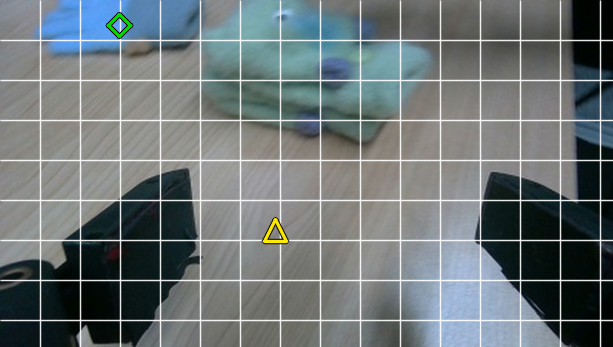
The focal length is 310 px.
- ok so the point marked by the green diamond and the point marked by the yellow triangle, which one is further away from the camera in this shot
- the point marked by the green diamond
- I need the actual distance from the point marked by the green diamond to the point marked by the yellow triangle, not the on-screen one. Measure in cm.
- 21.0 centimetres
